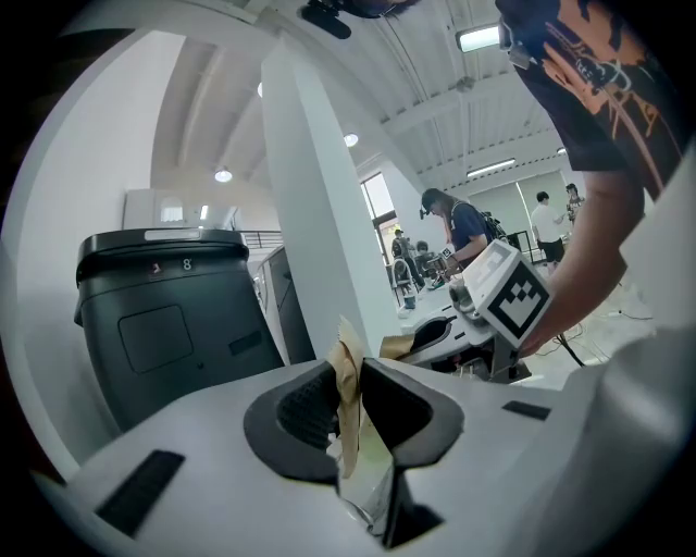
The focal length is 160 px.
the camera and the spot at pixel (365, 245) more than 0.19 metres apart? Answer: Yes.
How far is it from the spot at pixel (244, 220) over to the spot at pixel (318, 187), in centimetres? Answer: Around 443.5 centimetres.
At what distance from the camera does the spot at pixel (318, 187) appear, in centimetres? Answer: Around 39.5 centimetres.
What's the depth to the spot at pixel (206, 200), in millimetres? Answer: Around 3269 millimetres.
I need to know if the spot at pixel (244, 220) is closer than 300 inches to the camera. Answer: Yes.
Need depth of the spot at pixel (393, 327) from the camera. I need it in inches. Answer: Around 19.5 inches.
